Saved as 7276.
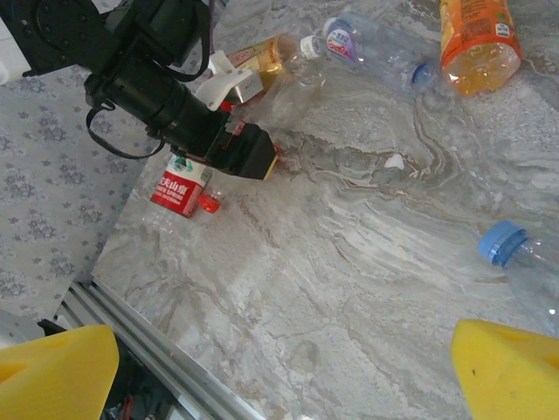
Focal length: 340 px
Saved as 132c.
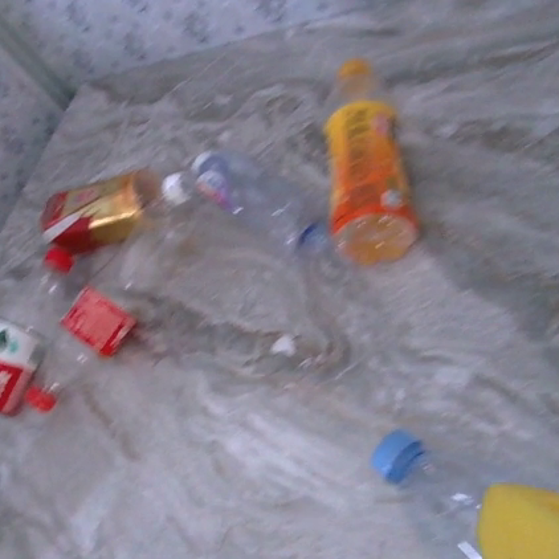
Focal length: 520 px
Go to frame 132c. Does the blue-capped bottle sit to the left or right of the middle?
right
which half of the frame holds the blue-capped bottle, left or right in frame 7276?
right
